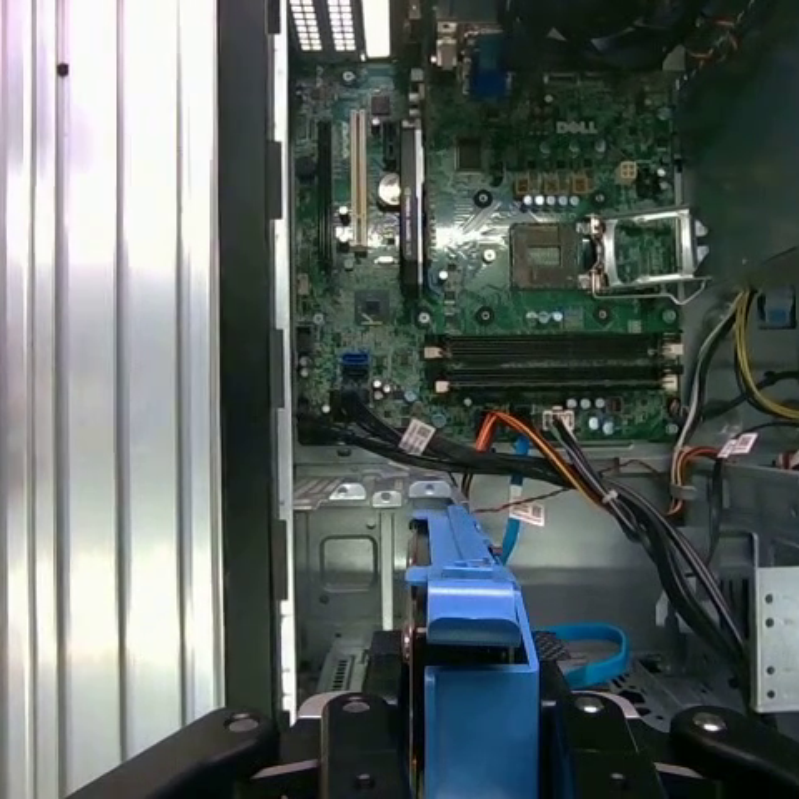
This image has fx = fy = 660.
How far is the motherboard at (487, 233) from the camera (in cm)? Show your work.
Actual span ≈ 21.5 cm
Edge pixels: (481, 414), (493, 78)
Span in pixels = √((493 − 481)² + (414 − 78)²) = 336 px
Depth = focal length × actual span / span in pixels = 660 × 21.5 / 336 = 42.2 cm
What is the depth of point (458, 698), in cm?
11.9
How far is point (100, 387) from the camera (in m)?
0.432
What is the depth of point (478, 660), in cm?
12.4
